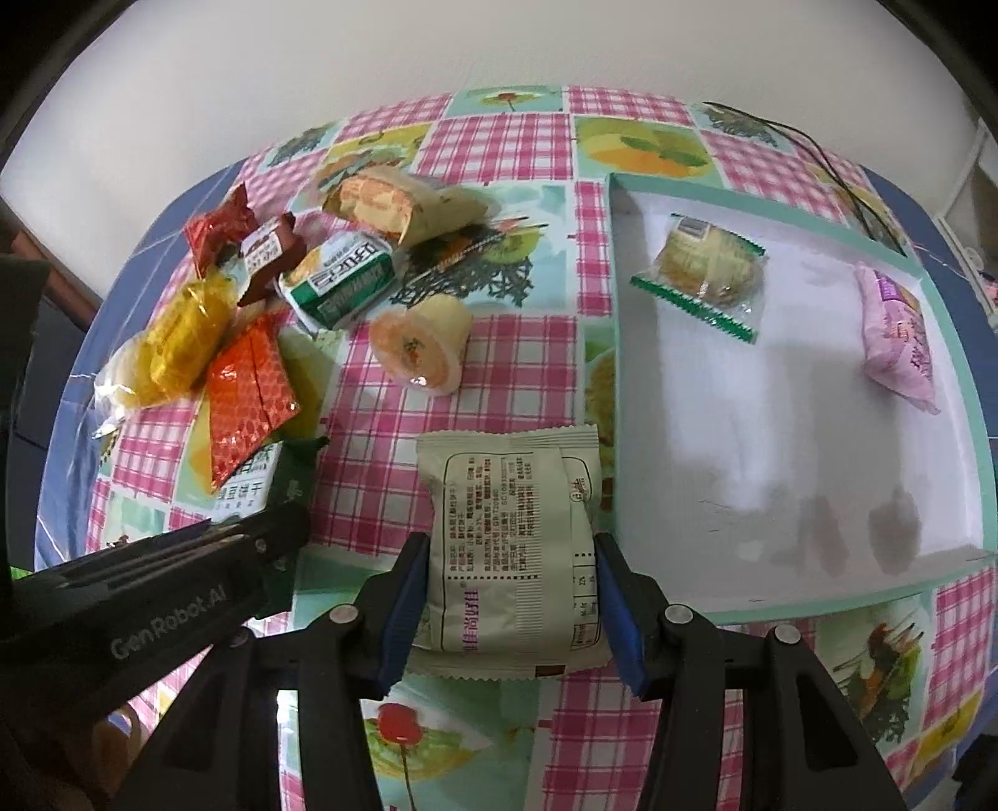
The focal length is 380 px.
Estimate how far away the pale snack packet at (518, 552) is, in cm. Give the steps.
True size ≈ 4.8 cm
Edges: (430, 556), (593, 550)
Apparent size = √((593 - 430)² + (556 - 550)²) = 163 px
Distance from the camera = focal length × true size / apparent size = 380 × 4.8 / 163 = 11.2 cm
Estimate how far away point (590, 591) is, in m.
0.102
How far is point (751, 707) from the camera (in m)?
0.056
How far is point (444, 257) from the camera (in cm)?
20.7
